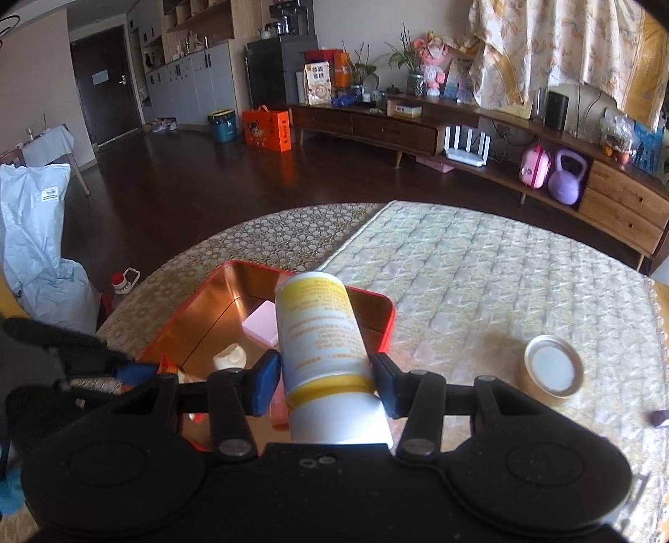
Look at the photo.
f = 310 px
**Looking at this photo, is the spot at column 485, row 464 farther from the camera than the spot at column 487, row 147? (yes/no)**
no

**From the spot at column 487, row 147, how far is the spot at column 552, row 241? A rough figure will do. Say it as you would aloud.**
fifty-two inches

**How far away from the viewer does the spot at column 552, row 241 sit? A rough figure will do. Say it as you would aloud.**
seventeen inches

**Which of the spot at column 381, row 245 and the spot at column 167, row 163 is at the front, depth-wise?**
the spot at column 381, row 245

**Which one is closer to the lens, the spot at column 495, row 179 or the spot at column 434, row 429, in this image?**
the spot at column 434, row 429

